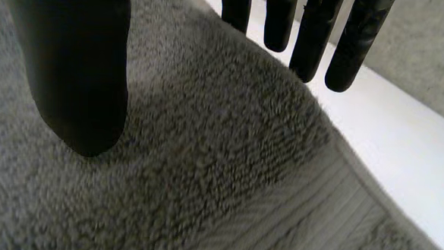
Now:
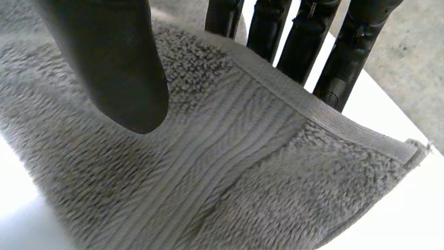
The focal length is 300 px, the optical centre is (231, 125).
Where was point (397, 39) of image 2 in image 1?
[442, 55]
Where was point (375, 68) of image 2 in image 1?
[423, 90]
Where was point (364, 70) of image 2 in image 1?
[410, 95]
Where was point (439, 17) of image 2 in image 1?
out of view
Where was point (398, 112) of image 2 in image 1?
out of view
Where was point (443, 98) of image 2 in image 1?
out of view
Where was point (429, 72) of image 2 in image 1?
out of view
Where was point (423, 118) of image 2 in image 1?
out of view
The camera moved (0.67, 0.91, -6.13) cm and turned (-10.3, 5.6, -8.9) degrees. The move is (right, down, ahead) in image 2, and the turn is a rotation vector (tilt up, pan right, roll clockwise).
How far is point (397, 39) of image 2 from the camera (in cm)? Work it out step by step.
Match in image 1: (442, 55)
Lens distortion: small
Without the rotation = (442, 55) rotated by (10.3, -5.6, 8.9) degrees = (422, 34)
Disparity in x = 422 - 397 = 25 px
Pixels from centre = 422 - 231 = 191 px
Depth = (focal length * move right - pixels from centre * move ahead) / disparity = (300 * 0.67 - 191 * (-6.13)) / 25 = (201 - (-1170.83)) / 25 = 1371.83 / 25 = 54.9 cm
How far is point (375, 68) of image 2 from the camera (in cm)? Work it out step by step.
Match in image 1: (423, 90)
Lens distortion: small
Without the rotation = (423, 90) rotated by (10.3, -5.6, 8.9) degrees = (396, 65)
Disparity in x = 396 - 375 = 21 px
Pixels from centre = 396 - 231 = 165 px
Depth = (focal length * move right - pixels from centre * move ahead) / disparity = (300 * 0.67 - 165 * (-6.13)) / 21 = (201 - (-1011.45)) / 21 = 1212.45 / 21 = 57.7 cm
